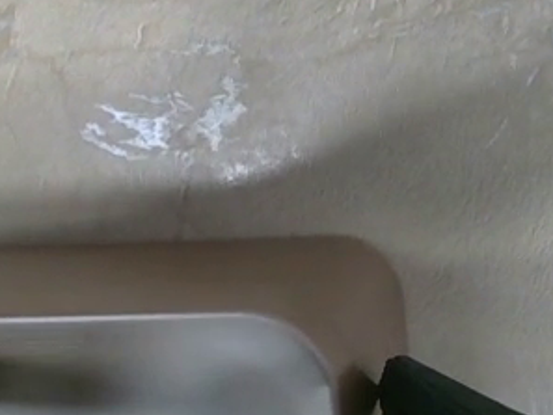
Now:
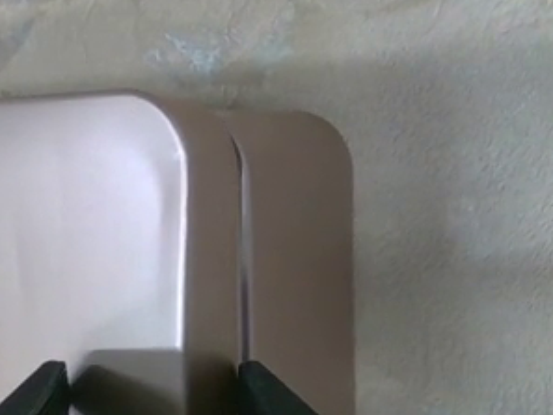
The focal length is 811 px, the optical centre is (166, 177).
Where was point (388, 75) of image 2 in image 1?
[352, 121]
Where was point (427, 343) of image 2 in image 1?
hidden
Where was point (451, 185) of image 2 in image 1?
[437, 222]
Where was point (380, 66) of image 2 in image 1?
[343, 112]
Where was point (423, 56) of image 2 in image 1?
[386, 98]
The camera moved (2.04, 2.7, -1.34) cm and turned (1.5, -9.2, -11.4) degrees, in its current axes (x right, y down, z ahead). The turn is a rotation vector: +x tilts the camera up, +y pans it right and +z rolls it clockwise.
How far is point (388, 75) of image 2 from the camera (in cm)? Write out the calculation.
In image 1: (352, 121)
Lens distortion: small
Corrected for the turn = (352, 121) rotated by (-1.5, 9.2, 11.4) degrees = (500, 193)
Parallax in y = 193 - 75 = 118 px
Pixels from centre = 193 - 177 = 16 px
Depth = (focal length × move down - pixels from centre × move ahead) / parallax = (811 × 2.7 - 16 × (-1.34)) / 118 = (2189.7 - (-21.44)) / 118 = 2211.14 / 118 = 18.7 cm
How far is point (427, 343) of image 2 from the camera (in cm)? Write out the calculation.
In image 1: hidden, so can't triangulate
Depth ≈ 18.3 cm
